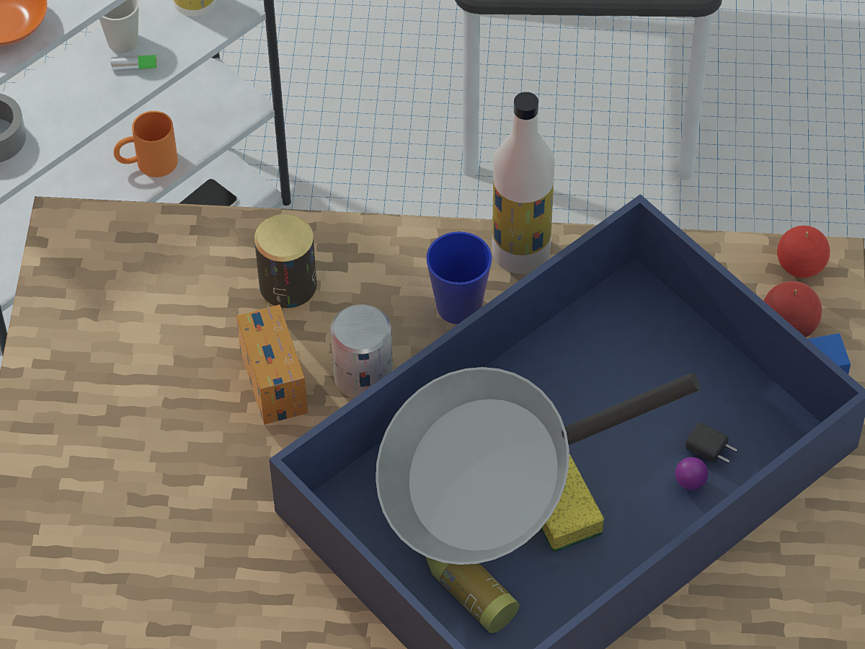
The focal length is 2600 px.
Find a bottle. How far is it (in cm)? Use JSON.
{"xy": [476, 593], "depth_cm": 303.1}
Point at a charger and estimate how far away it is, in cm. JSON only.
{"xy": [708, 443], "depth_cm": 317.6}
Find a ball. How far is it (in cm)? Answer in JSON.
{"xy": [691, 473], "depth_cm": 313.3}
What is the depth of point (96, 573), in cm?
310.6
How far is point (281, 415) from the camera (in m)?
3.220
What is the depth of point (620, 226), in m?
3.275
